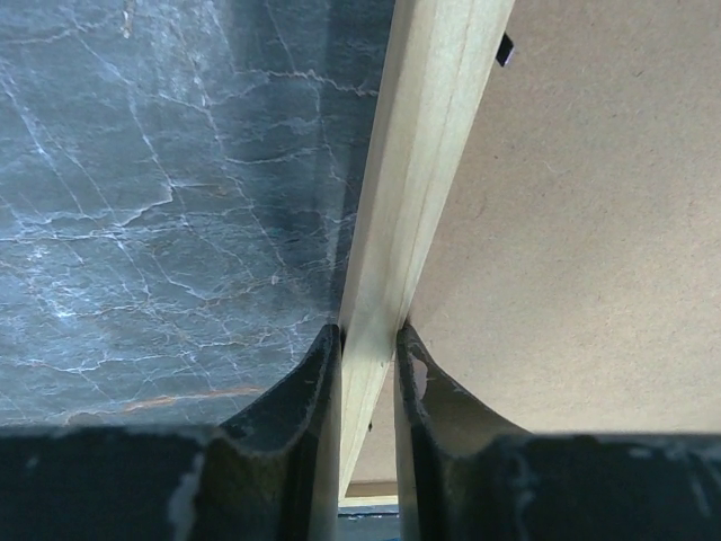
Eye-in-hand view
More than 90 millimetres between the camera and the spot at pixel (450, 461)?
Nope.
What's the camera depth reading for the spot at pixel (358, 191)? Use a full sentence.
By my estimate, the spot at pixel (358, 191) is 116 millimetres from the camera.
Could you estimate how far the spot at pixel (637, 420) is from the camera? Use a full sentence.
The spot at pixel (637, 420) has a depth from the camera of 218 millimetres.
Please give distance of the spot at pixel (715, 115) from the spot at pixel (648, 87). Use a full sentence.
Measured in 3D, the distance from the spot at pixel (715, 115) to the spot at pixel (648, 87) is 19 millimetres.
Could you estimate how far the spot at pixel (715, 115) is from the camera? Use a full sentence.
The spot at pixel (715, 115) has a depth from the camera of 99 millimetres.
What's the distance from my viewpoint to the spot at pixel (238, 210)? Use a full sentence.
The camera is separated from the spot at pixel (238, 210) by 118 millimetres.
